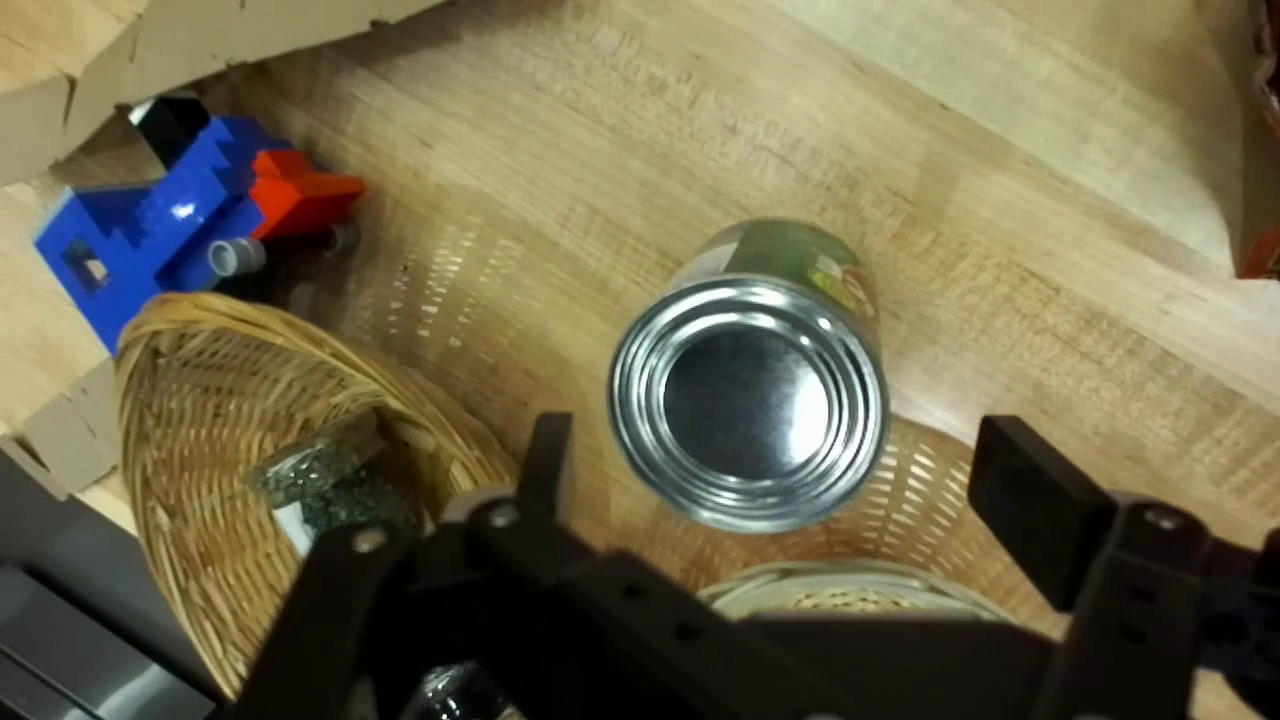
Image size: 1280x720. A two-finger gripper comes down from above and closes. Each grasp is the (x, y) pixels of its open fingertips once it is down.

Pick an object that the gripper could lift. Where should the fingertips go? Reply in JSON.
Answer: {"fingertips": [[605, 309], [922, 430]]}

